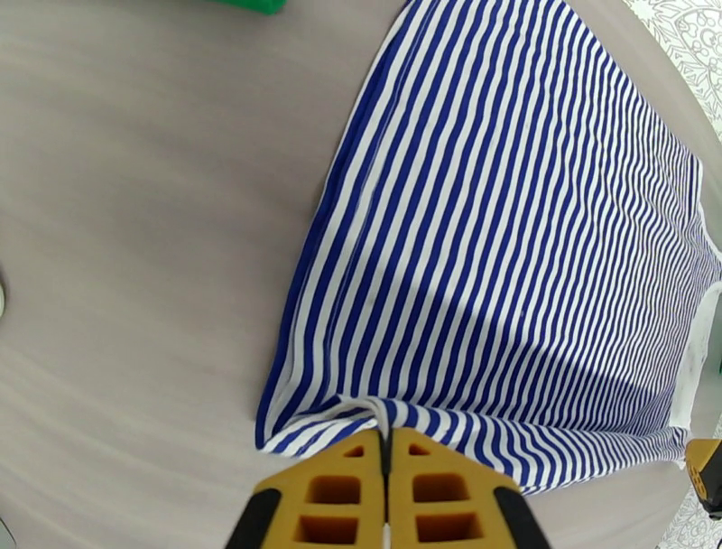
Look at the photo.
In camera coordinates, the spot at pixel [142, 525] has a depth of 12.9 centimetres.
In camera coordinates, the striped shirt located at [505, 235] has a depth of 19.4 centimetres.
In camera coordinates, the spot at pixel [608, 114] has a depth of 22.3 centimetres.
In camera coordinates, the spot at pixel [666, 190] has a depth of 26.3 centimetres.
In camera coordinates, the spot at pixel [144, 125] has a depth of 13.1 centimetres.
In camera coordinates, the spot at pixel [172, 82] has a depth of 13.4 centimetres.
